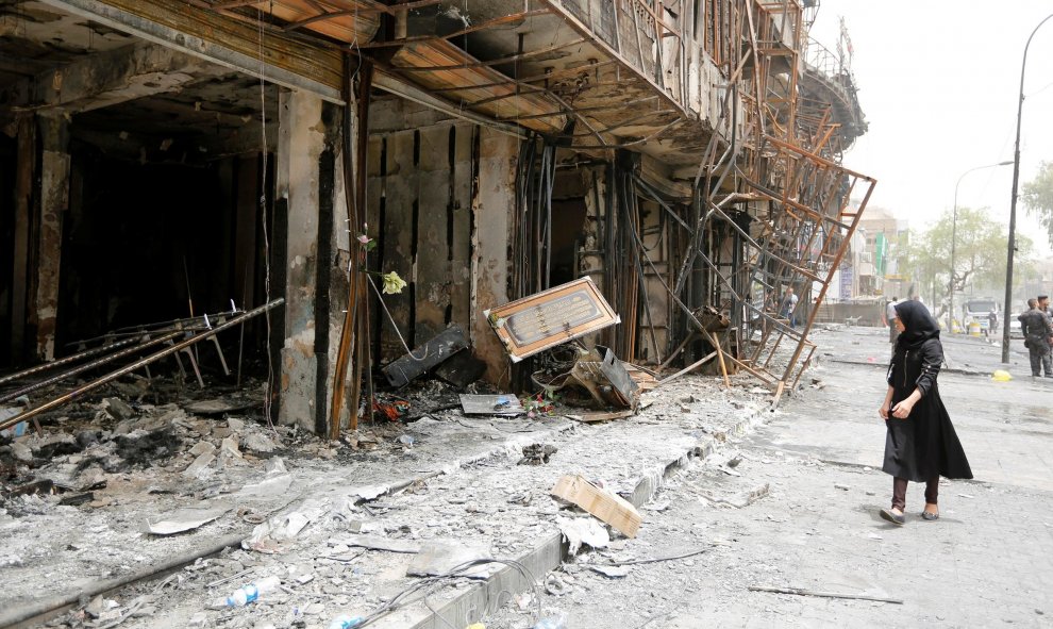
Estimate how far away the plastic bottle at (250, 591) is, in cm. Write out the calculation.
Edges: (211, 606), (279, 579)
True size ≈ 31.9 cm
Apparent size = √((279 - 211)² + (606 - 579)²) = 73 px
Focal length ≈ 660 px
Depth = focal length · true size / apparent size = 660 · 31.9 / 73 = 288.4 cm
